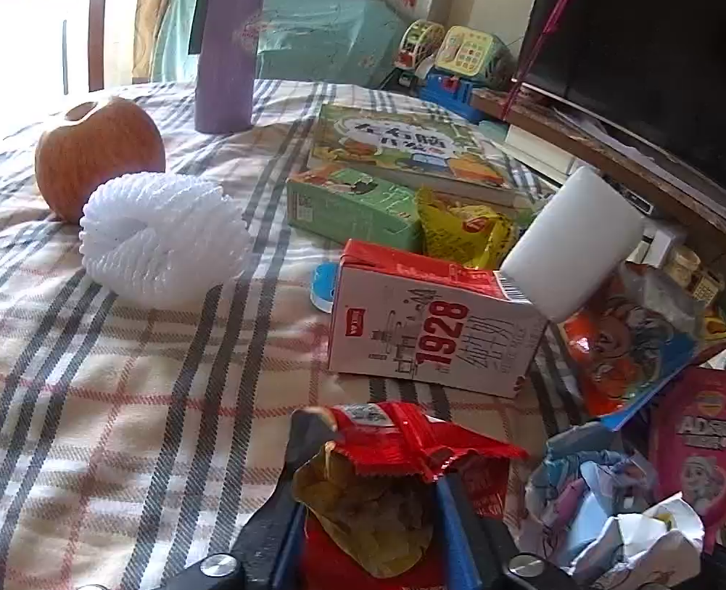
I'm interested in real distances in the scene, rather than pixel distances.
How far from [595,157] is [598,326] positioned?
3.829 ft

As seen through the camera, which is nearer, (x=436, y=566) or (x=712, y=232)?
(x=436, y=566)

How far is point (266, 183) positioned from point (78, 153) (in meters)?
0.138

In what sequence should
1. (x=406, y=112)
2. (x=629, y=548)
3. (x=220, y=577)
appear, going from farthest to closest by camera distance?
1. (x=406, y=112)
2. (x=629, y=548)
3. (x=220, y=577)

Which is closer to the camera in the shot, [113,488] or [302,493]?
[302,493]

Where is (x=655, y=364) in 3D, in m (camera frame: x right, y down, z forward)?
(0.098, 0.019, 0.126)

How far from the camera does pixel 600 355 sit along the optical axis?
141 millimetres

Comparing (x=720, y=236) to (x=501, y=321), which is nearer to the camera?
(x=501, y=321)

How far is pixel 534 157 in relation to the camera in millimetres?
1256

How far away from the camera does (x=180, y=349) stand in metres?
0.178

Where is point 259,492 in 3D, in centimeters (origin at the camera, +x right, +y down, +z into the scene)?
(-3.5, 6.4, 13.4)

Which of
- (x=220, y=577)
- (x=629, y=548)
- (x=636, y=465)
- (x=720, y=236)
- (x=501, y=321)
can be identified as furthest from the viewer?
(x=720, y=236)

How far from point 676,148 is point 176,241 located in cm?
138.2

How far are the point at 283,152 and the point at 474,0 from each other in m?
1.752

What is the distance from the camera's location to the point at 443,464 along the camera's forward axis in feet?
0.342

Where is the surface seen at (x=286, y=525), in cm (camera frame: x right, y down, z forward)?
(-1.6, 4.8, 8.4)

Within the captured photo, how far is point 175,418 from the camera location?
151 mm

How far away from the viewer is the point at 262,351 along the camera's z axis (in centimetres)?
18.5

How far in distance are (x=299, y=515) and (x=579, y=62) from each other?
157.0cm

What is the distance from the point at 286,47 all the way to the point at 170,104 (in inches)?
46.07

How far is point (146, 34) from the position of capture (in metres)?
1.772

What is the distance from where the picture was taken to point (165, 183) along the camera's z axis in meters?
0.180

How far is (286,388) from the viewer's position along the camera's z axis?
0.172 m
